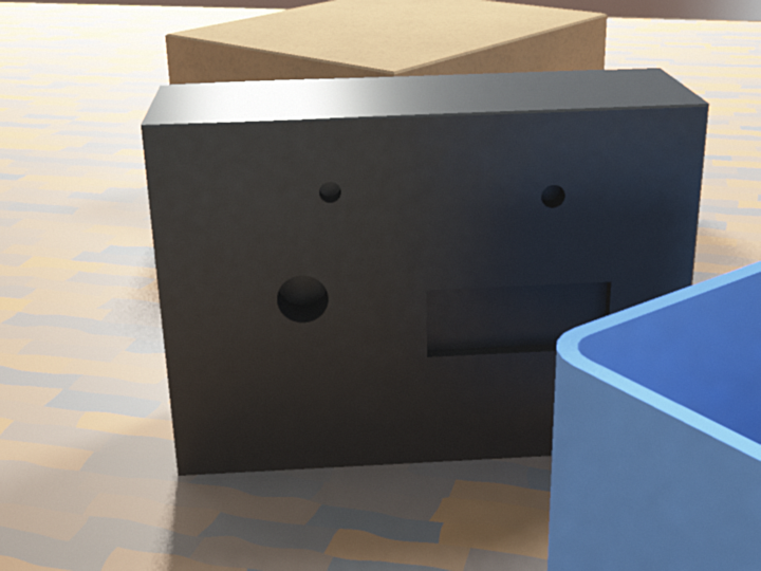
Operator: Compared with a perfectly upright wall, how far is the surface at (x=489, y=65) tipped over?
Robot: Approximately 0°.
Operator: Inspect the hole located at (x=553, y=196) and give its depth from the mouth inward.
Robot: Approximately 0.2 in.
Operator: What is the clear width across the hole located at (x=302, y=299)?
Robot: Approximately 0.5 in.
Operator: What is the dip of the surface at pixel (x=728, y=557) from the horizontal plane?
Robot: Approximately 90°.
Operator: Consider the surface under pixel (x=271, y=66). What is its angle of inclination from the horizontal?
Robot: Approximately 90°.
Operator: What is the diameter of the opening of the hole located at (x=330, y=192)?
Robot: Approximately 0.2 in.
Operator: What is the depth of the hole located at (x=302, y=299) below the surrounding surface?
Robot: Approximately 0.4 in.
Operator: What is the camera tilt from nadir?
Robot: Approximately 67°.
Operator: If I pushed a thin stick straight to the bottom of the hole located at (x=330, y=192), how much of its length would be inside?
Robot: Approximately 0.2 in.
